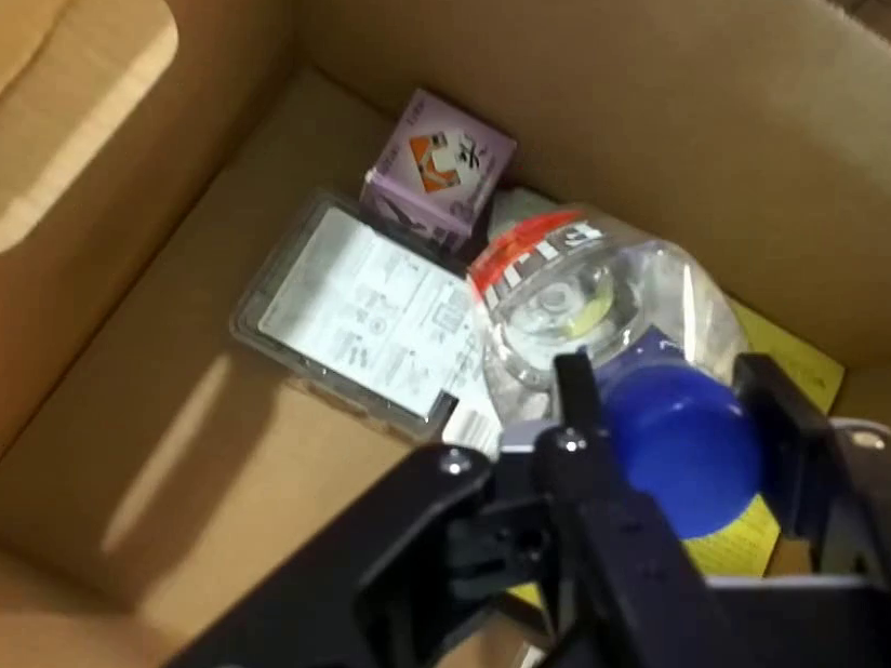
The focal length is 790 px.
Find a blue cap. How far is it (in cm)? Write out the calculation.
Position in the image: (683, 440)
Endpoints: (647, 365), (726, 525)
Size in the image = sqrt((726 - 647)^2 + (525 - 365)^2) = 178 px
Physical size: about 3.5 cm
Depth = focal length * physical size / size in the image = 790 * 3.5 / 178 = 15.5 cm
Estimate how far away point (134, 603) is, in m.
0.401
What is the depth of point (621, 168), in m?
0.409
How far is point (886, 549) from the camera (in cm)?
9.3
